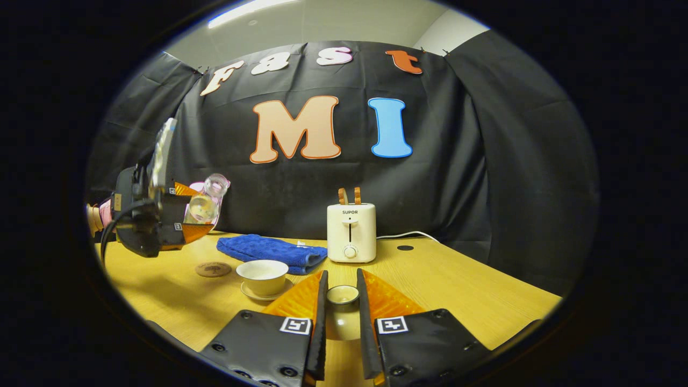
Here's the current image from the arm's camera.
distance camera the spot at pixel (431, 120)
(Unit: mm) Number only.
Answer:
614
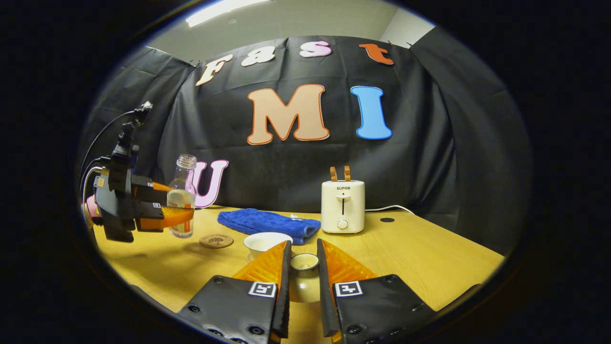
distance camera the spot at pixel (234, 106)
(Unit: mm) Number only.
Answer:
713
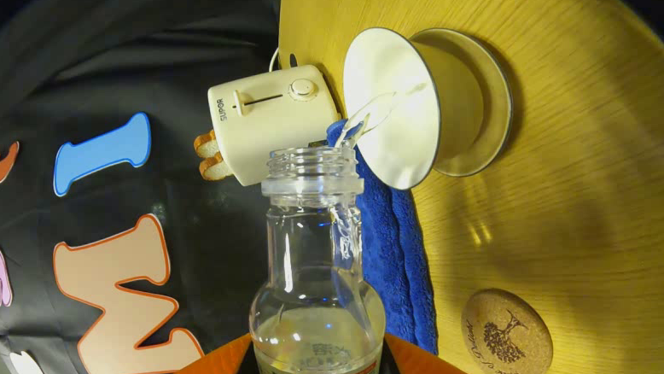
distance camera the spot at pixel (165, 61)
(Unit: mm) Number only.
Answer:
548
